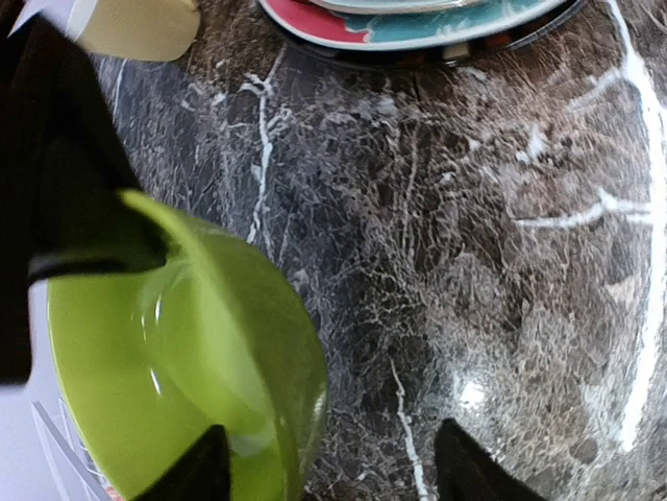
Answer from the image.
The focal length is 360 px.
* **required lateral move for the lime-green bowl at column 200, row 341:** Left.
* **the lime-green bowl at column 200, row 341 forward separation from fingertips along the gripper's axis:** 0.04 meters.
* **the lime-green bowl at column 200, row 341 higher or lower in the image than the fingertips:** Higher.
